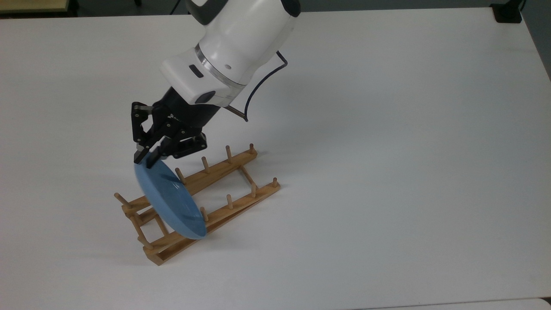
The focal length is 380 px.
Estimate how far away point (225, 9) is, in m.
0.491
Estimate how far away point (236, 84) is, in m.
0.526
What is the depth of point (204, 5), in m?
0.502
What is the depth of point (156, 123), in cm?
57.7
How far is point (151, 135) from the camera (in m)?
0.590
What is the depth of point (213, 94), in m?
0.514
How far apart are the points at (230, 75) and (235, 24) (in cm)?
6.8
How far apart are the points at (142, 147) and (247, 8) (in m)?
0.279
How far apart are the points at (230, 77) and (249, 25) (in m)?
0.074
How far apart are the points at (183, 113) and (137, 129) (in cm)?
8.4
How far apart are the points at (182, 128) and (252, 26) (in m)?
0.200
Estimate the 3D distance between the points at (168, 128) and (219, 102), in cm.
9.8
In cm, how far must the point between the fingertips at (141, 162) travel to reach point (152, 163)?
2.2
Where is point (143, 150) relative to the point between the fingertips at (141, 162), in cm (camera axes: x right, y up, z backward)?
1.3, 2.0, 2.7
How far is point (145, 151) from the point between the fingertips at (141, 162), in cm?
3.7
